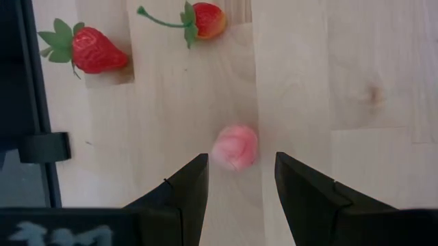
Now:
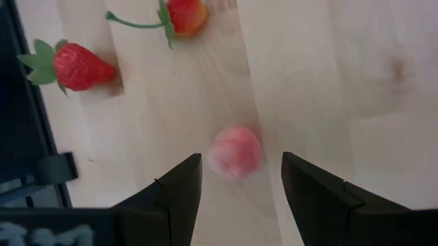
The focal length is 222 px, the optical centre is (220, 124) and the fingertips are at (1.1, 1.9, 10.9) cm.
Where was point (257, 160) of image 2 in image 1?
[254, 155]
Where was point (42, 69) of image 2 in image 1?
[60, 48]
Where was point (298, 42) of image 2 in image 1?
[299, 60]
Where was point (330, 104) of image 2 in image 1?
[319, 115]
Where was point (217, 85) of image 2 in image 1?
[226, 86]
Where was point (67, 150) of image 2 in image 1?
[63, 130]
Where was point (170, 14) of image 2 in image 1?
[196, 18]
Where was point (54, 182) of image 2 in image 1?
[42, 161]
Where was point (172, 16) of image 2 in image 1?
[197, 20]
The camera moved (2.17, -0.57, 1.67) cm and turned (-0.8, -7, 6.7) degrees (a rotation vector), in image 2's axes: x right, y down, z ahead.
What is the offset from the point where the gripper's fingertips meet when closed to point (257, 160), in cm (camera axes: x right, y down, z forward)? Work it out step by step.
Match in image 1: (254, 155)
Lens distortion: small
Without the rotation = (254, 155) rotated by (0.8, 7, -6.7) degrees = (286, 147)
Shift in x = 286 − 257 = 29 px
Pixels from centre = 286 − 220 = 66 px
Depth = (focal length × move right − pixels from centre × move ahead) / shift = (222 × 2.17 − 66 × 1.67) / 29 = (481.74 − 110.22) / 29 = 371.52 / 29 = 12.8 cm
Right of the camera = (x − centre x) × depth / focal length = (257 − 220) × 12.8 / 222 = 2.1 cm
Down from the camera = (y − centre y) × depth / focal length = (160 − 124) × 12.8 / 222 = 2.1 cm
From the fingertips = (right, down, depth) − fingertips = (2.1, 2.1, 12.8) − (1.1, 1.9, 10.9) = (1.0, 0.2, 1.9) cm
Between the fingers? no
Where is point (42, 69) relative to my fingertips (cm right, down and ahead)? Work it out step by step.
Match in image 1: (60, 48)
Lens distortion: small
Without the rotation = (60, 48) rotated by (0.8, 7, -6.7) degrees = (90, 67)
Shift in x = 90 − 42 = 48 px
Pixels from centre = 90 − 220 = -130 px
Depth = (focal length × move right − pixels from centre × move ahead) / shift = (222 × 2.17 − (-130) × 1.67) / 48 = (481.74 − (-217.1)) / 48 = 698.84 / 48 = 14.6 cm
Right of the camera ≈ -11.9 cm
Down from the camera ≈ -3.7 cm
From the fingertips = (right, down, depth) − fingertips = (-11.9, -3.7, 14.6) − (1.1, 1.9, 10.9) = (-13.0, -5.6, 3.7) cm
Between the fingers? no
